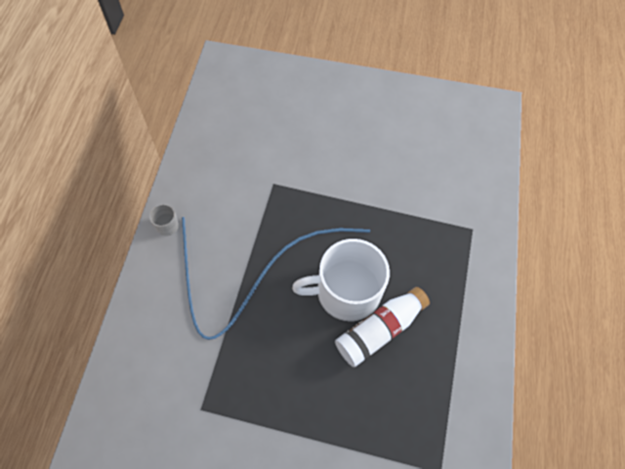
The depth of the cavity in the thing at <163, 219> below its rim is 2.7 centimeters.
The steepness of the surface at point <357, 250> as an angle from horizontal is 90°.
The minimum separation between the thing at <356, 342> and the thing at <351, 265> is 0.4 centimeters.
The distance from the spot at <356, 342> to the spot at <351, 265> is 12.9 centimeters.
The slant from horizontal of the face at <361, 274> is 0°.
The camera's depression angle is 64°.
